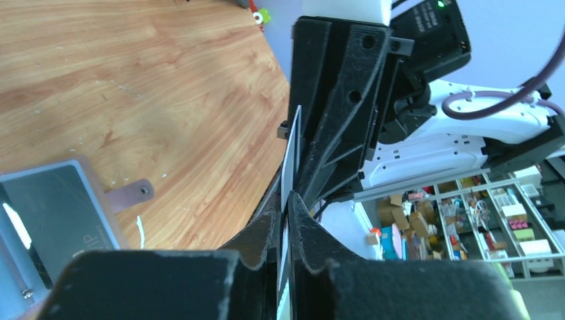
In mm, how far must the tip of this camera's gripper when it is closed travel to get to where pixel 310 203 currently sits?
25

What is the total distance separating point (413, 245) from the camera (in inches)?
177.26

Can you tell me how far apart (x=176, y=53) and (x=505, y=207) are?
5.525 meters

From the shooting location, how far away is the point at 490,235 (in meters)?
4.285

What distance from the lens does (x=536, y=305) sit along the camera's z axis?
372.7cm

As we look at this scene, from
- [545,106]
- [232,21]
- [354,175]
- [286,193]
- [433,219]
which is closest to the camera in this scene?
[286,193]

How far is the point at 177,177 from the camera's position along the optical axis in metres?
0.352

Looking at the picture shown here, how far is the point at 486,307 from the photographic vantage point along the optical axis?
1.22 inches

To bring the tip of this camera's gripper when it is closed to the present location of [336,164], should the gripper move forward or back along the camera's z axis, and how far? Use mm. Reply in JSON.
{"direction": "forward", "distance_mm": 53}

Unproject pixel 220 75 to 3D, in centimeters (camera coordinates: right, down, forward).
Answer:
(-11.5, -15.0, 49.0)

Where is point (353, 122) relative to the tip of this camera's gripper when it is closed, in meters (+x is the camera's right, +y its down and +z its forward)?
(0.045, -0.044, 0.042)

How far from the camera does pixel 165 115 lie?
14.32 inches

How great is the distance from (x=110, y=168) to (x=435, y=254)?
5115 millimetres

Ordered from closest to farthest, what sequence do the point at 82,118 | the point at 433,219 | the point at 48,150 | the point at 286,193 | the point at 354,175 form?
the point at 286,193, the point at 354,175, the point at 48,150, the point at 82,118, the point at 433,219

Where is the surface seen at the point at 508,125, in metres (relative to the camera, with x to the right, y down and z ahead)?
(0.279, -0.047, 0.360)

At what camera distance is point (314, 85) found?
0.175 metres

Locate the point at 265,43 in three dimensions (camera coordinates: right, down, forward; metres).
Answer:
(-0.053, -0.286, 0.688)

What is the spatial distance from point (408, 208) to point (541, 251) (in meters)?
1.736

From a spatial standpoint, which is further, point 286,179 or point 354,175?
point 354,175

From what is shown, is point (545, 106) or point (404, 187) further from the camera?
point (404, 187)

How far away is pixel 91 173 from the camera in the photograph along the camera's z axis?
0.867ft

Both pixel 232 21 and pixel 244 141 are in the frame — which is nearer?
pixel 244 141

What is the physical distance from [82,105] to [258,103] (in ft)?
1.101

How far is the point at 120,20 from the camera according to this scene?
346mm

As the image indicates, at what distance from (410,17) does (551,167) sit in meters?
6.079

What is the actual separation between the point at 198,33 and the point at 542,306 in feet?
16.917

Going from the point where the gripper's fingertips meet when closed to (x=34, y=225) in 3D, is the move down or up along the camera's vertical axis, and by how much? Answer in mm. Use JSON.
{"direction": "down", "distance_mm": 29}
